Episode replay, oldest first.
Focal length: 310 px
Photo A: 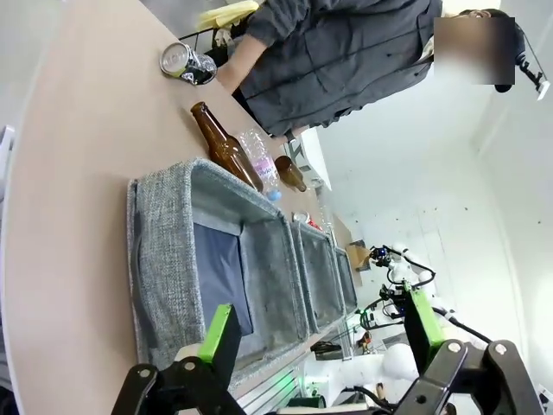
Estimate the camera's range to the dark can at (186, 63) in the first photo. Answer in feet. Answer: 1.3
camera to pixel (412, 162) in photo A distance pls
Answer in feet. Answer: 13.1
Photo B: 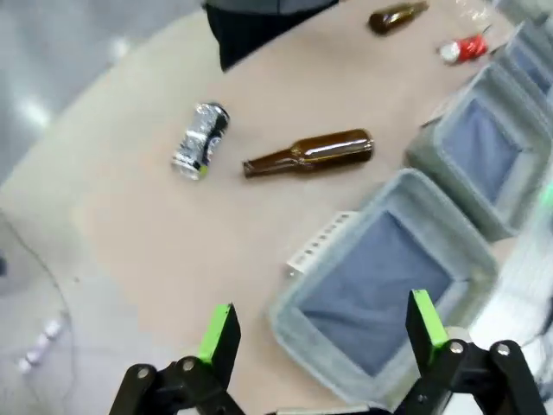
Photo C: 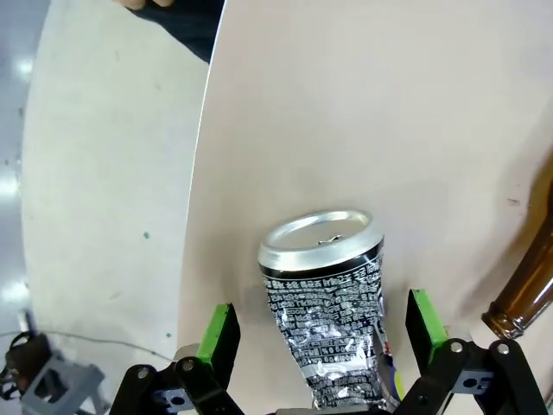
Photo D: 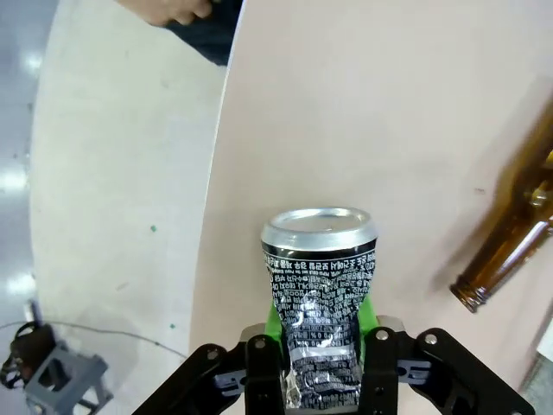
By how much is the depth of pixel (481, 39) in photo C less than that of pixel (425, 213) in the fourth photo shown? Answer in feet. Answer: 0.2
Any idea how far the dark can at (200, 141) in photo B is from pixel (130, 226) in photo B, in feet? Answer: 0.5
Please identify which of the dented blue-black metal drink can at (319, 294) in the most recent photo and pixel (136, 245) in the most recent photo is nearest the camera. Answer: dented blue-black metal drink can at (319, 294) in the most recent photo
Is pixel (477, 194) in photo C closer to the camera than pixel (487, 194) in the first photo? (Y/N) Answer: Y
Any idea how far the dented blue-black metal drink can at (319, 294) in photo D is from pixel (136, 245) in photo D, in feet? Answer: 3.8
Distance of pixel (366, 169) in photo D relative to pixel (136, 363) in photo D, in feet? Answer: 4.9
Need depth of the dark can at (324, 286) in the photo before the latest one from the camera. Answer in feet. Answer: 0.4
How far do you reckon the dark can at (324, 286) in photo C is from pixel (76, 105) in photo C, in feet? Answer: 4.1
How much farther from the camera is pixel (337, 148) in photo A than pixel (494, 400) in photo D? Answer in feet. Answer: 13.3
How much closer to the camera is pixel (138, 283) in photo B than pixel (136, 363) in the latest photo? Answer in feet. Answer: 2.8
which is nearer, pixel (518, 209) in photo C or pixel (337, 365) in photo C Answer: pixel (337, 365) in photo C
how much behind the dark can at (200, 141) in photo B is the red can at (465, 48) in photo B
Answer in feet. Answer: 0.3
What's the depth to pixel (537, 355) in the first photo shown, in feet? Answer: 6.7
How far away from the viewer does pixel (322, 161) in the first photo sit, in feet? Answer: 6.5
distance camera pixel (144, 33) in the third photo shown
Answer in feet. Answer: 2.9
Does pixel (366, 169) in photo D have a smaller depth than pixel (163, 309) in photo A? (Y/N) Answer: Y
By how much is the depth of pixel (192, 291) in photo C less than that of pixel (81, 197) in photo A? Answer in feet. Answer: 0.3
